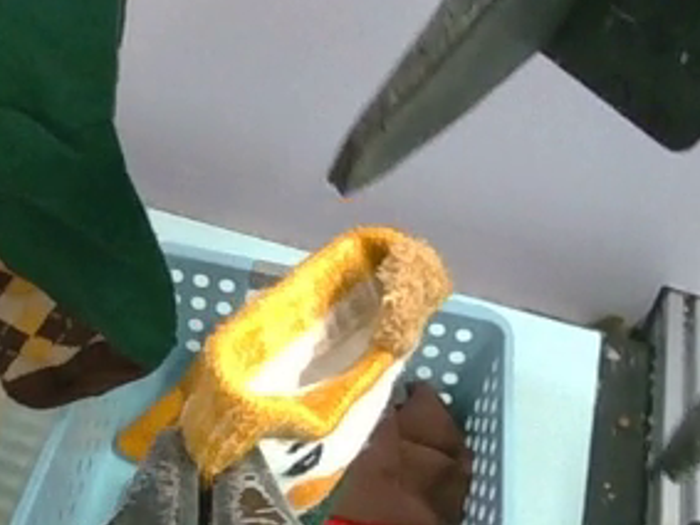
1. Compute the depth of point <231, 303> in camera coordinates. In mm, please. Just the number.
597
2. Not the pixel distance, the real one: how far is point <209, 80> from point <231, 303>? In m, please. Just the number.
0.22
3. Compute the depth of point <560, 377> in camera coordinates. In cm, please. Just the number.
69
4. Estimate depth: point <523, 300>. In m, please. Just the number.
0.80
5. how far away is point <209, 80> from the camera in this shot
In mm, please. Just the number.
748
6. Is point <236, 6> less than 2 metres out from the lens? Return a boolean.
True
